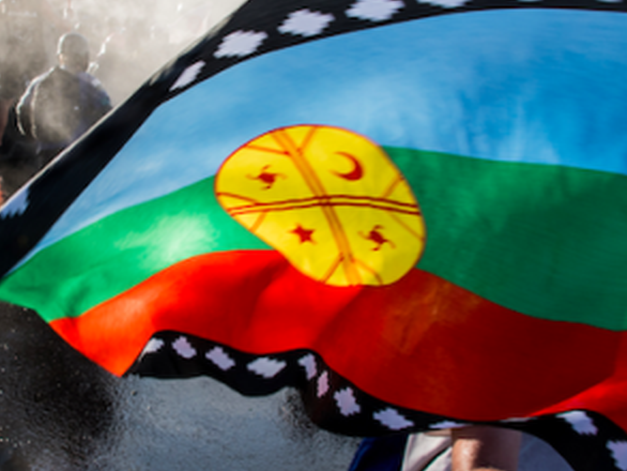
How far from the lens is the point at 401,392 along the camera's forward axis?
5.48ft

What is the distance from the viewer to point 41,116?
24.0 feet

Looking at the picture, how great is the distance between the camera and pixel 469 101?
1.69m

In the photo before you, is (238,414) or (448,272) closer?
(448,272)

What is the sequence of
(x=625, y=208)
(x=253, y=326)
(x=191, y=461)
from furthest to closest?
(x=191, y=461) > (x=253, y=326) > (x=625, y=208)

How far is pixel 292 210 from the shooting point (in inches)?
71.3

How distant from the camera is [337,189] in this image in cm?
176

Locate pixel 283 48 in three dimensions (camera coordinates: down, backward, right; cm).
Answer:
(-37, -185, -6)

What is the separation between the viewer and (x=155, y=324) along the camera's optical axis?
1.90 meters

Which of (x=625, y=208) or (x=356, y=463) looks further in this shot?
(x=356, y=463)

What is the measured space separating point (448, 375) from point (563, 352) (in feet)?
0.63

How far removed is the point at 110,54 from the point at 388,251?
14.9m

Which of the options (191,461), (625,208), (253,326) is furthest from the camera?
(191,461)

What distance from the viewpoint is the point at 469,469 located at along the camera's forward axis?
1638mm

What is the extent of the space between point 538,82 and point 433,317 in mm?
441

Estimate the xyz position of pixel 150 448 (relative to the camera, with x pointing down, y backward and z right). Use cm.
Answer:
(104, -452, -79)

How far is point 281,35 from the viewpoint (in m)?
1.87

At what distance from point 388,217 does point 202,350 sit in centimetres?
48

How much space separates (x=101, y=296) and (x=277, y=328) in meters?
0.39

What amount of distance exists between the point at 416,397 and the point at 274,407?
355 centimetres

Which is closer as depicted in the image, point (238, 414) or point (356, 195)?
point (356, 195)

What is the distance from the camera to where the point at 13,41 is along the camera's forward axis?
40.1ft

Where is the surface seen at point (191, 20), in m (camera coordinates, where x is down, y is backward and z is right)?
(-3.89, -16.68, -2.20)
